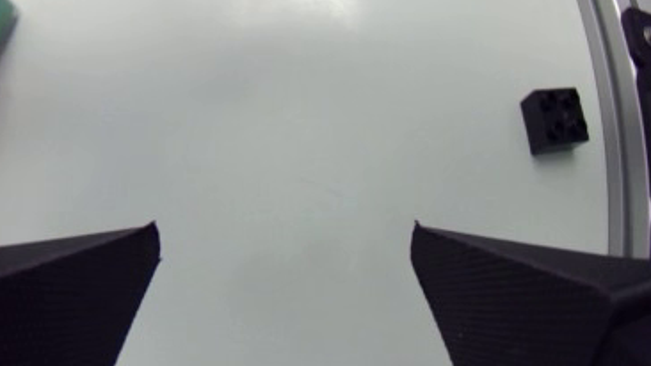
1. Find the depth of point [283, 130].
Approximately 21.0 centimeters.
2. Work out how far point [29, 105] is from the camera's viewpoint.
Approximately 21.2 centimeters.
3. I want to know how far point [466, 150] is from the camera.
Approximately 20.9 centimeters.
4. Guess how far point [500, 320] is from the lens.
Approximately 6.8 centimeters.
